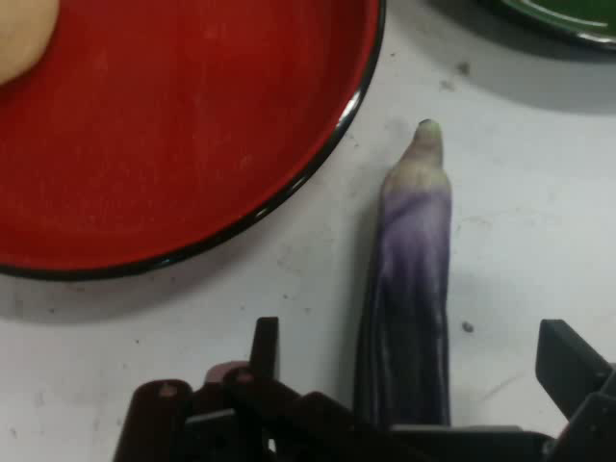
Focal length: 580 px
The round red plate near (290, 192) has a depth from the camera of 220 mm.
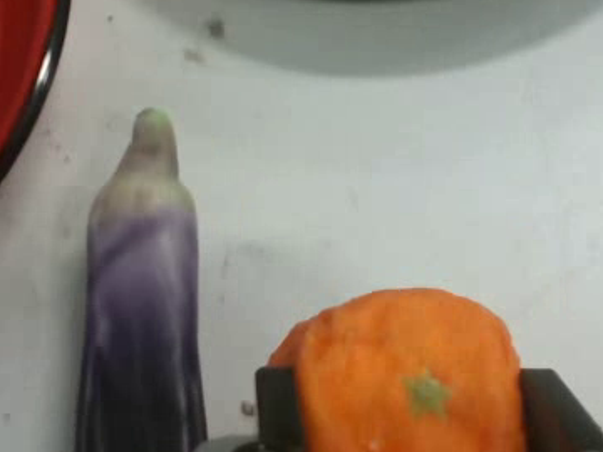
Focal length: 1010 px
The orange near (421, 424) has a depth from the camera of 165 mm.
